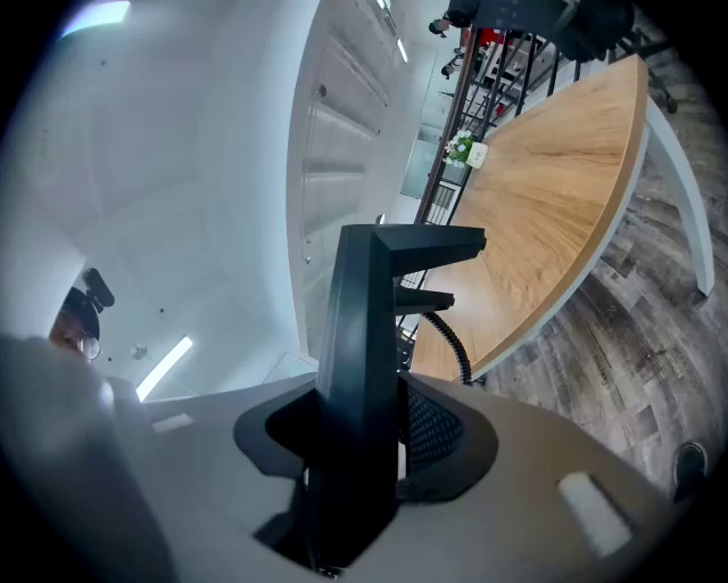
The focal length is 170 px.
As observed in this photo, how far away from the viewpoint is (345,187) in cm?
494.8

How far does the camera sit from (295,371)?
3.60 meters

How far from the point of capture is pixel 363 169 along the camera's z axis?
17.641 ft

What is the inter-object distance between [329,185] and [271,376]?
198.16 inches

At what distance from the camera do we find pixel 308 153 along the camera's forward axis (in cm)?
311.0

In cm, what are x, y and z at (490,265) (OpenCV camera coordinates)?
(34.7, -7.2, 40.5)

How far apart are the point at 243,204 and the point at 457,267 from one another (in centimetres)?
244.3

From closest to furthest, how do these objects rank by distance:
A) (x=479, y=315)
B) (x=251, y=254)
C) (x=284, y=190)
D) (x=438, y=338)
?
(x=479, y=315)
(x=438, y=338)
(x=284, y=190)
(x=251, y=254)

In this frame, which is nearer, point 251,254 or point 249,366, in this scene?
point 251,254

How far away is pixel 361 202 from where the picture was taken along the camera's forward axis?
20.636ft

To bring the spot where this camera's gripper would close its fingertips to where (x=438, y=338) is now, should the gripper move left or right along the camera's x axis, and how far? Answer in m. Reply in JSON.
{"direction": "right", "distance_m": 0.282}

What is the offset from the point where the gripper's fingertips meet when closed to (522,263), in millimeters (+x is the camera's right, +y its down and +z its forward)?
(331, -111, 168)

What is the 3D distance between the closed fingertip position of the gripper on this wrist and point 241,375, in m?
4.14

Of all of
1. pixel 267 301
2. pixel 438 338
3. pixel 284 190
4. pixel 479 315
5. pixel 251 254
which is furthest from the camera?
pixel 267 301

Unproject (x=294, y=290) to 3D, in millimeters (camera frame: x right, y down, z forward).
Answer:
(-1032, -17, 2437)

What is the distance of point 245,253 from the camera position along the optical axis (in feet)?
7.57

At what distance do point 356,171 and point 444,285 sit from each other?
5.96 m

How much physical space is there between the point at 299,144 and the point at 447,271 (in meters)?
1.79

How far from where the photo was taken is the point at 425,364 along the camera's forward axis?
1.956ft

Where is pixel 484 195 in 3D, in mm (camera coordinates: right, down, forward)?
(501, -404, 575)

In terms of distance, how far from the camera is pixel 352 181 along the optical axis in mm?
5117

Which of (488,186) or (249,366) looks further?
(249,366)

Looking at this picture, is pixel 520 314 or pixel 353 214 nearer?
pixel 520 314

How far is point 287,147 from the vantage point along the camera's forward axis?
1.24m

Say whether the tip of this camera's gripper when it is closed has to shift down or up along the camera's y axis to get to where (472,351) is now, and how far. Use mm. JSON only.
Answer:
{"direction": "down", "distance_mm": 92}

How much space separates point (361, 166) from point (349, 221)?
1.99 m

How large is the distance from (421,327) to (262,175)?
2.11 m
